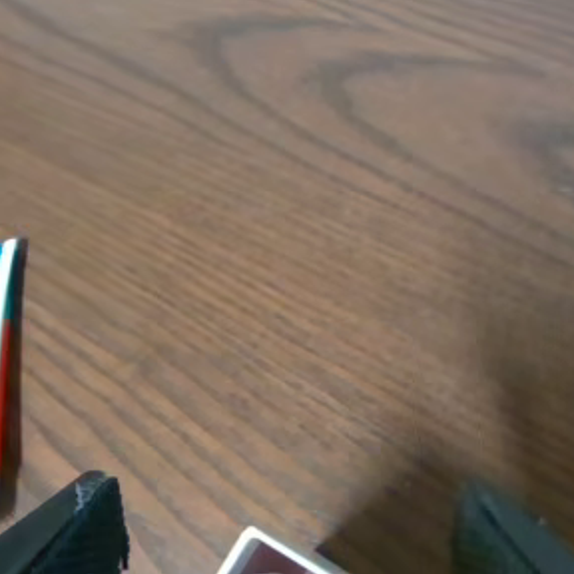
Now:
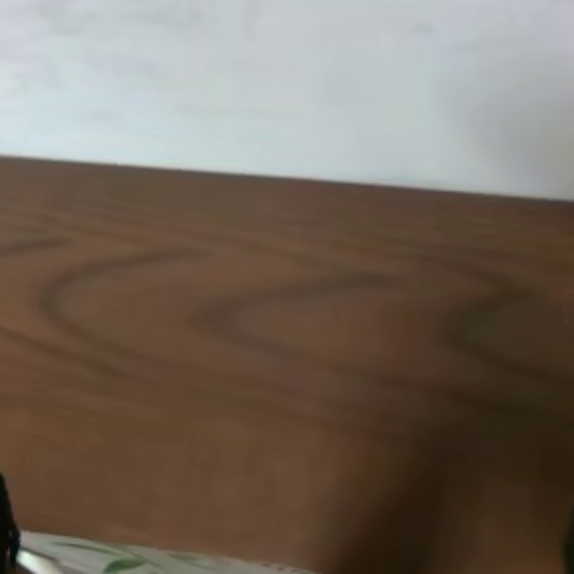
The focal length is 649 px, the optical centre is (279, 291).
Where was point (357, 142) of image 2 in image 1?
out of view
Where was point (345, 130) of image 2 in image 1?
out of view
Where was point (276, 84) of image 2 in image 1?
out of view
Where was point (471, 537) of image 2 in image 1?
out of view
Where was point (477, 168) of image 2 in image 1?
out of view
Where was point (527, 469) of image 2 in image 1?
out of view
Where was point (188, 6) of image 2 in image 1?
out of view
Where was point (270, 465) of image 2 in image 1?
out of view
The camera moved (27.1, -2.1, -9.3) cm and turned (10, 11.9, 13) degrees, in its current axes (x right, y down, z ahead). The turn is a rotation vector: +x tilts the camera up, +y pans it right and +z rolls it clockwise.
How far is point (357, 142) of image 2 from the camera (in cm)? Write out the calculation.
Match in image 1: out of view, so can't triangulate
Depth ≈ 36.8 cm
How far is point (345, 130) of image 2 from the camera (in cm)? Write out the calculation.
Match in image 1: out of view, so can't triangulate
Depth ≈ 36.2 cm
